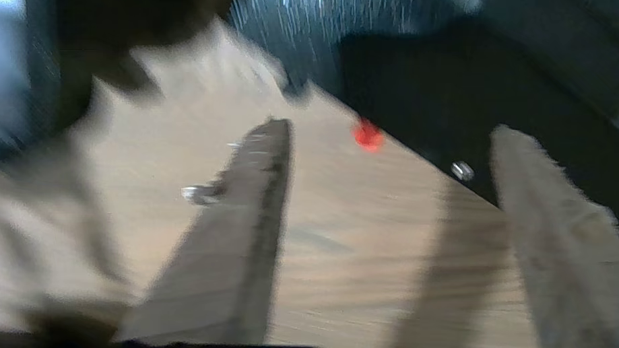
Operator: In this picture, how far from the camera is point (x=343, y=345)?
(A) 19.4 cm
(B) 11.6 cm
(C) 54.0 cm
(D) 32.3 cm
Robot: (C)
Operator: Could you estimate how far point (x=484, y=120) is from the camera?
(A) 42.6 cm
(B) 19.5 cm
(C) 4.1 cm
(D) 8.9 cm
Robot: (B)
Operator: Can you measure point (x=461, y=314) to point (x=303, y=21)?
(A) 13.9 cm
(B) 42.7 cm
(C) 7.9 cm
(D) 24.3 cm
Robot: (B)
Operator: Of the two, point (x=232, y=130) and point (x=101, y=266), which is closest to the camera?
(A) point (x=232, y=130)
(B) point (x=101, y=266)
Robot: (A)
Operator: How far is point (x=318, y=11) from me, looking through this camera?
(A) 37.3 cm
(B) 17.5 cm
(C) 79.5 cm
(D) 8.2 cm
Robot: (B)
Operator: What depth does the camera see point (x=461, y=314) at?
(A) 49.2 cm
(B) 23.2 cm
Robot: (A)
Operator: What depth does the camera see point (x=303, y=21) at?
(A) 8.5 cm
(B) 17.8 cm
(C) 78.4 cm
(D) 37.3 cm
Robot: (B)
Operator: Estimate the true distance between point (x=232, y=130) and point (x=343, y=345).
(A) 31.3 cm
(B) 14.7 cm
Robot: (A)
